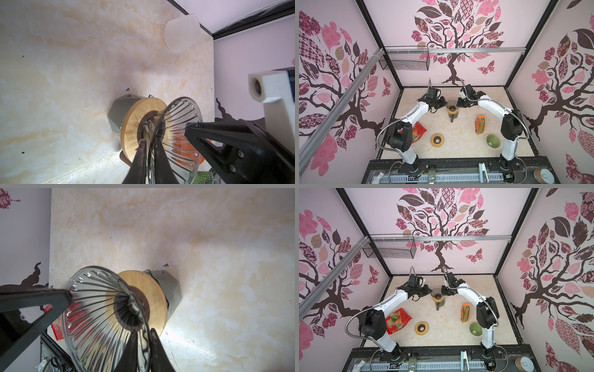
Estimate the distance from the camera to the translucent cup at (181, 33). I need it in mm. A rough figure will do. That's 300 millimeters.
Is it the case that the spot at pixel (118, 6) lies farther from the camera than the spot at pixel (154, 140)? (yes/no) yes
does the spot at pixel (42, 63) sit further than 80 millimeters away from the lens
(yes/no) yes
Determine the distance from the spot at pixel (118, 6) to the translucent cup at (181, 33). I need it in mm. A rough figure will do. 180 millimeters or so.
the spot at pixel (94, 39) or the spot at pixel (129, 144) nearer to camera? The spot at pixel (129, 144) is in front.
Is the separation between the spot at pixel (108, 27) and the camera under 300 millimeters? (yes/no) yes
